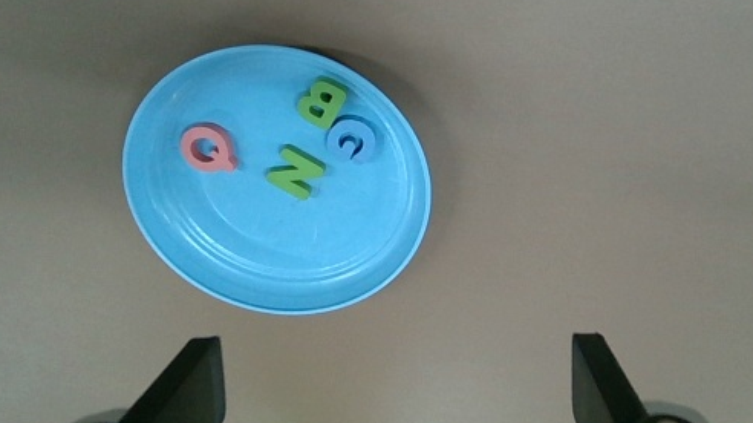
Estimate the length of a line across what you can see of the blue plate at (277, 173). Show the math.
Actual size ≈ 19.5 cm
Edge pixels: (138, 110), (415, 249)
Apparent size = √((415 − 138)² + (249 − 110)²) = 310 px
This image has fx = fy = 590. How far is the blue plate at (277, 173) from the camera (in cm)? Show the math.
Distance = focal length × actual size ÷ apparent size = 590 × 19.5 ÷ 310 = 37.1 cm
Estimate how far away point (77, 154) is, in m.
0.40
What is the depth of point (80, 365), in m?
0.48
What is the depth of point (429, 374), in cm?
47.7
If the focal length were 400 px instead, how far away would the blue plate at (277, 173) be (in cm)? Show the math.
Distance = focal length × actual size ÷ apparent size = 400 × 19.5 ÷ 310 = 25.2 cm
